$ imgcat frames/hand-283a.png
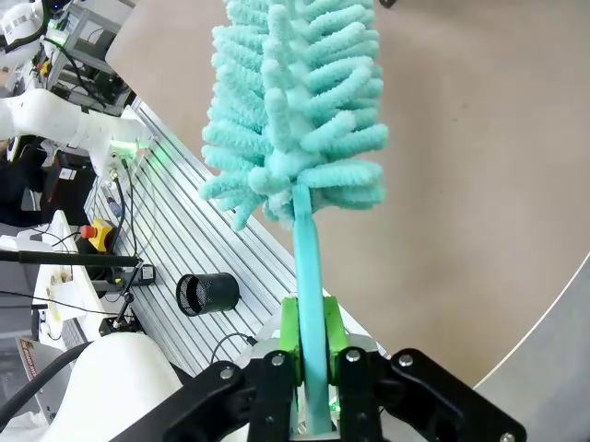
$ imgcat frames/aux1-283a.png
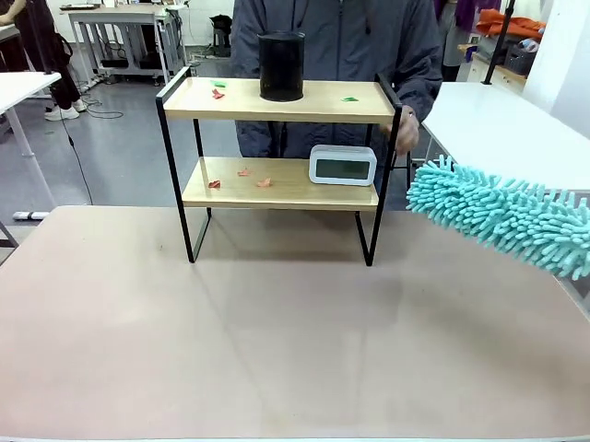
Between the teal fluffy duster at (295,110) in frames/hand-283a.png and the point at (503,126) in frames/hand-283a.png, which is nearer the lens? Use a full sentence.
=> Of the two, the point at (503,126) in frames/hand-283a.png and the teal fluffy duster at (295,110) in frames/hand-283a.png, the one nearest the camera is the teal fluffy duster at (295,110) in frames/hand-283a.png.
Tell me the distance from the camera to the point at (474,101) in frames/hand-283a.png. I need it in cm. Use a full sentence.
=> The camera depth at the point at (474,101) in frames/hand-283a.png is 33.5 cm.
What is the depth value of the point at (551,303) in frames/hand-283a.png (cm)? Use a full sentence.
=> In camera coordinates, the point at (551,303) in frames/hand-283a.png has a depth of 27.8 cm.
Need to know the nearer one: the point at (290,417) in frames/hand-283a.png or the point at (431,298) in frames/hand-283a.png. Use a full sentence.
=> Checking the point at (290,417) in frames/hand-283a.png against the point at (431,298) in frames/hand-283a.png, the one with less depth is the point at (290,417) in frames/hand-283a.png.
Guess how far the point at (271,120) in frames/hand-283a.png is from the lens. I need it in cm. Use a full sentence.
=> In camera coordinates, the point at (271,120) in frames/hand-283a.png has a depth of 13.0 cm.
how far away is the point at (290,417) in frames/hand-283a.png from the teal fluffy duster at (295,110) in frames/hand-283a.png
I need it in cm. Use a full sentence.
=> The teal fluffy duster at (295,110) in frames/hand-283a.png and the point at (290,417) in frames/hand-283a.png are 11.7 cm apart.
